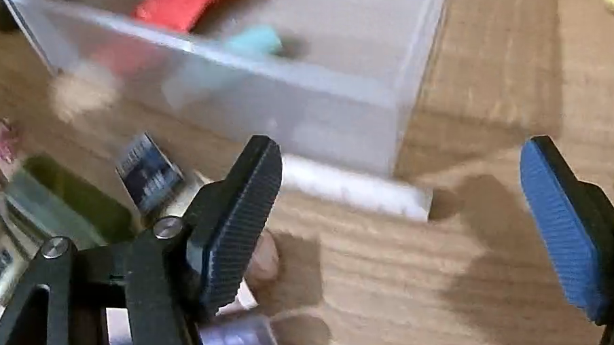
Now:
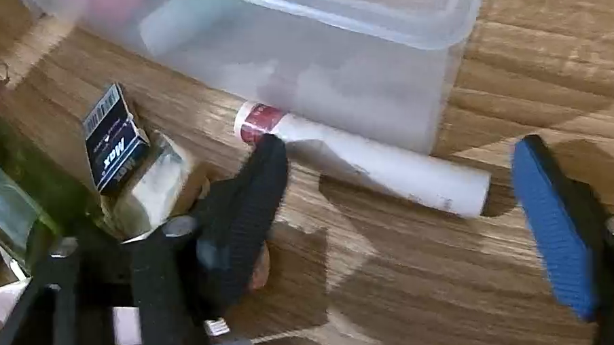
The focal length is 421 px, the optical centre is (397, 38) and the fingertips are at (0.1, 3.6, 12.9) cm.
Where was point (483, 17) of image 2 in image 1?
[427, 80]
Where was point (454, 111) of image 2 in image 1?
[407, 149]
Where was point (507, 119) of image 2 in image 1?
[447, 154]
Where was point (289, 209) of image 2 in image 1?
[290, 221]
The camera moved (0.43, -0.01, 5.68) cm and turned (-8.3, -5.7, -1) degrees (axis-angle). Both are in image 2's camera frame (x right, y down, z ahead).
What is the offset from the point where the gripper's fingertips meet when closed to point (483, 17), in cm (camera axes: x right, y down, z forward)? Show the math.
Match in image 1: (427, 80)
Lens distortion: small
Corrected for the turn = (427, 80) rotated by (8.3, 5.7, 1) degrees = (469, 20)
Disparity in x = 469 - 483 = -14 px
Pixels from centre = 469 - 397 = 72 px
Depth = (focal length · move right - pixels from centre · move ahead) / disparity = (421 · 0.43 - 72 · 5.68) / (-14) = (181.03 - 408.96) / (-14) = -227.93 / (-14) = 16.3 cm
Right of the camera = (x - centre x) · depth / focal length = (483 - 397) · 16.3 / 421 = 3.3 cm
Down from the camera = (y - centre y) · depth / focal length = (17 - 38) · 16.3 / 421 = -0.8 cm
From the fingertips = (right, down, depth) - fingertips = (3.3, -0.8, 16.3) - (0.1, 3.6, 12.9) = (3.2, -4.4, 3.4) cm
Is that point where the fingertips would close? no
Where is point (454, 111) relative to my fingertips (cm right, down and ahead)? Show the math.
Match in image 1: (407, 149)
Lens distortion: too large to triangulate
Depth ≈ 14.3 cm
Right of the camera = (x - centre x) · depth / focal length = (454 - 397) · 14.3 / 421 = 1.9 cm
Down from the camera = (y - centre y) · depth / focal length = (111 - 38) · 14.3 / 421 = 2.5 cm
From the fingertips = (right, down, depth) - fingertips = (1.9, 2.5, 14.3) - (0.1, 3.6, 12.9) = (1.8, -1.1, 1.4) cm
Is that point where the fingertips would close? no
